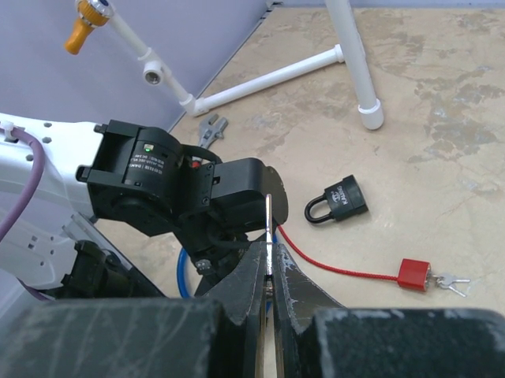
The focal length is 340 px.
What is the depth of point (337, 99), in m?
0.62
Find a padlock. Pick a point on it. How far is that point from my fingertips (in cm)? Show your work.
Where the fingertips would meet: at (270, 254), depth: about 14.8 cm
Padlock: at (343, 196), depth: about 48.1 cm
Forward = object depth - fingertip depth = 48.1 - 14.8 = 33.3 cm
Right of the fingertips: about 9.9 cm
Down from the fingertips: about -2.2 cm
Total distance = sqrt(forward^2 + right^2 + down^2) = sqrt(33.3^2 + 9.9^2 + (-2.2)^2) = 34.8 cm
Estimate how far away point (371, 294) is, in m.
0.42
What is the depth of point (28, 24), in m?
0.60
